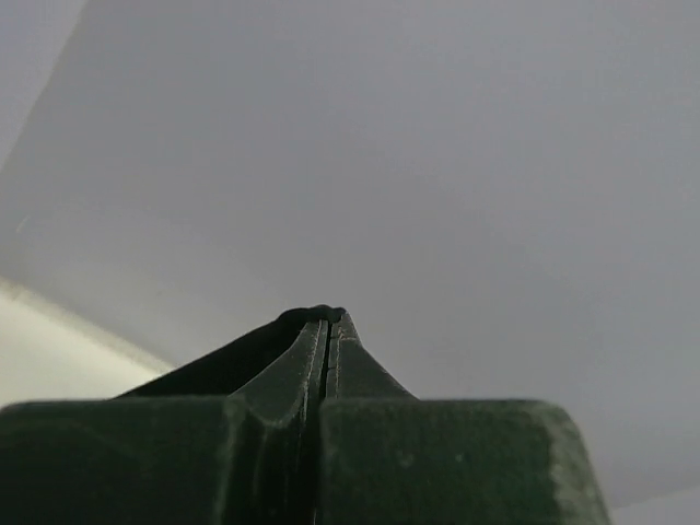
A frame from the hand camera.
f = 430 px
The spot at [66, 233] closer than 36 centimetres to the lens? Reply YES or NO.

NO

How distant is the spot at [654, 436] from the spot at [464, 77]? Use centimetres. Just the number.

71.9

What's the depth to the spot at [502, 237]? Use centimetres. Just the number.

48.1

